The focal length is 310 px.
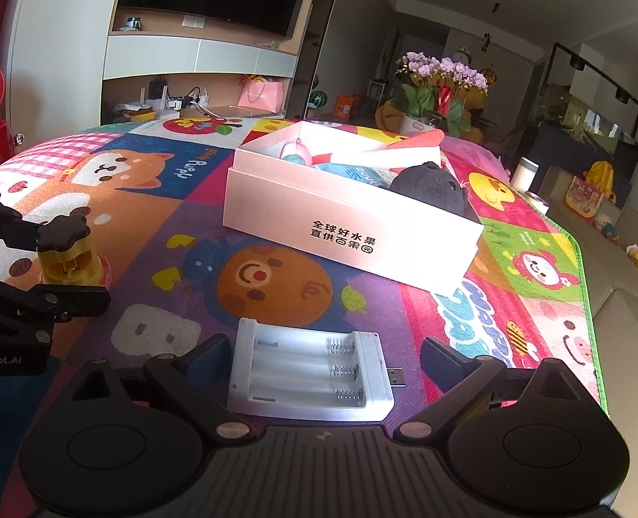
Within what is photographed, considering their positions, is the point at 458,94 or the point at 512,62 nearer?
the point at 458,94

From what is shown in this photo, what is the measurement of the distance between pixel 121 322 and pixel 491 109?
578.5cm

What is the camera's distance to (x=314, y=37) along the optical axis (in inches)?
88.21

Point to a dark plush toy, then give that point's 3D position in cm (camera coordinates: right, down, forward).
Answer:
(430,187), at (8.5, -5.5, 22.3)

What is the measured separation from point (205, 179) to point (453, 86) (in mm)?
1200

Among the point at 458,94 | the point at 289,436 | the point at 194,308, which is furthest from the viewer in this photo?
the point at 458,94

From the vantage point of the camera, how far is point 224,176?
0.342 m

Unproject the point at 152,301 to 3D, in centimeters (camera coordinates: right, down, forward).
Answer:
(-10.0, 2.5, 16.7)

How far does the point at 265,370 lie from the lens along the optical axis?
0.455ft

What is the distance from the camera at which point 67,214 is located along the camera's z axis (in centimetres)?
21.5

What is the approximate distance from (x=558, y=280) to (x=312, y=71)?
9.051 feet

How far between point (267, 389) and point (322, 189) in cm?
14.1

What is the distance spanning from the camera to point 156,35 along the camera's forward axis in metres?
0.987

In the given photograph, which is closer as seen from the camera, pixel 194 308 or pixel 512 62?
pixel 194 308

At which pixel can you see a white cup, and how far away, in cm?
(526, 174), 77.9 cm

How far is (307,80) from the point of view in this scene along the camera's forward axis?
98.31 inches

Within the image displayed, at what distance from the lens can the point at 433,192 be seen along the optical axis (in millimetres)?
222

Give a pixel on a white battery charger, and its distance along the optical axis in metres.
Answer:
(312, 374), 0.144 metres

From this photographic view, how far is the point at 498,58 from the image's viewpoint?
392.8 centimetres

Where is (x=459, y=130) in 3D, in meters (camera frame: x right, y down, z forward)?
(0.575, -0.533, 1.104)
